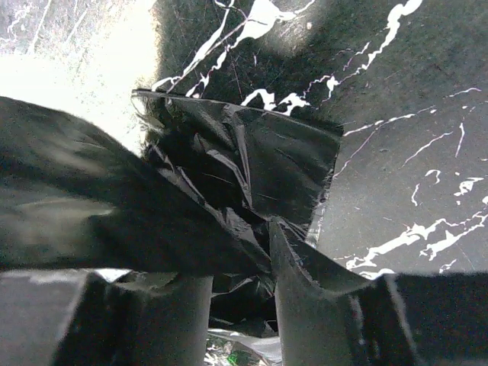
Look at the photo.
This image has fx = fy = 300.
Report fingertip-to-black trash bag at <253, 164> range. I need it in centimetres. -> 3.6 centimetres
